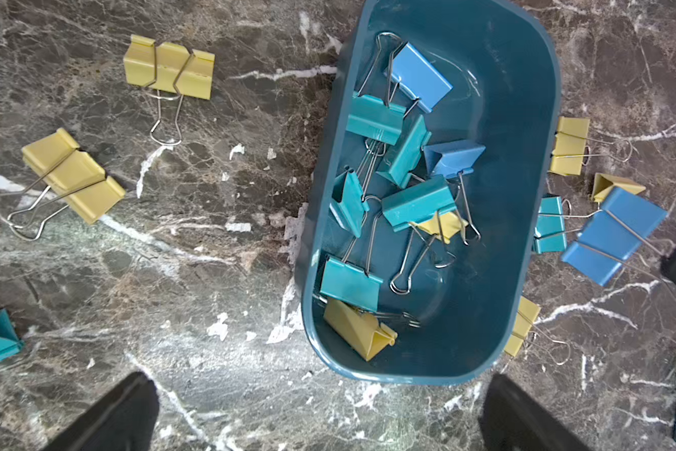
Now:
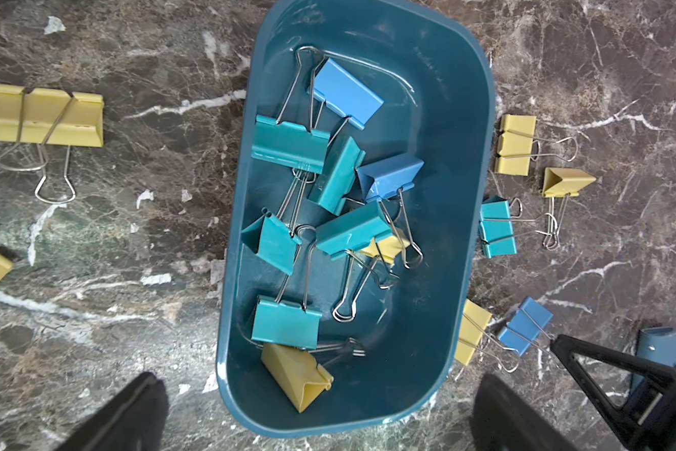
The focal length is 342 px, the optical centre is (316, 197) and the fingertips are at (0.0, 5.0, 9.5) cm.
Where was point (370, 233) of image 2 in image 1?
[435, 206]
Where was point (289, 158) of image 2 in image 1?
[371, 125]
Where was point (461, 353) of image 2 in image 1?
[511, 344]
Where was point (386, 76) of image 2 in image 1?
[452, 67]
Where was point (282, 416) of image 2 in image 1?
[352, 360]
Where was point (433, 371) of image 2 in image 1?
[489, 348]
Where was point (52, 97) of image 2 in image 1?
[175, 52]
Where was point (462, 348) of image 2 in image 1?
[512, 339]
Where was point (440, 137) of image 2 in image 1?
[503, 126]
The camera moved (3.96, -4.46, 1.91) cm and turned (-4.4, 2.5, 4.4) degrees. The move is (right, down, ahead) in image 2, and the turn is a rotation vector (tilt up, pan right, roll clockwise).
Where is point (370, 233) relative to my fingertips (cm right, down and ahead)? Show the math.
In image 1: (435, 206)
Lens distortion: small
With the camera's turn undone = (435, 206) rotated by (4.4, -2.5, -4.4) degrees = (418, 171)
Parallax in y = 171 − 233 = -62 px
Pixels from centre = 171 − 197 = -26 px
Depth = (focal length × move down − pixels from centre × move ahead) / parallax = (342 × (-4.46) − (-26) × 1.91) / (-62) = (-1525.32 − (-49.66)) / (-62) = -1475.66 / (-62) = 23.8 cm
Right of the camera = (x − centre x) × depth / focal length = (370 − 316) × 23.8 / 342 = 3.8 cm
Down from the camera = (y − centre y) × depth / focal length = (233 − 197) × 23.8 / 342 = 2.5 cm
Offset = (right, down, depth) − fingertips = (3.8, 2.5, 23.8) − (0.0, 5.0, 9.5) = (3.8, -2.5, 14.3) cm
Would closing now pinch that exact spot? no
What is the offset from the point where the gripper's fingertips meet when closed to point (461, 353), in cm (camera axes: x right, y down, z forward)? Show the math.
In image 1: (511, 344)
Lens distortion: small
With the camera's turn undone = (511, 344) rotated by (4.4, -2.5, -4.4) degrees = (496, 297)
Parallax in y = 297 − 353 = -56 px
Pixels from centre = 297 − 197 = 100 px
Depth = (focal length × move down − pixels from centre × move ahead) / parallax = (342 × (-4.46) − 100 × 1.91) / (-56) = (-1525.32 − 191) / (-56) = -1716.32 / (-56) = 30.6 cm
Right of the camera ≈ 13.1 cm
Down from the camera ≈ 13.1 cm
Offset = (right, down, depth) − fingertips = (13.1, 13.1, 30.6) − (0.0, 5.0, 9.5) = (13.1, 8.1, 21.1) cm
Would closing now pinch that exact spot? no
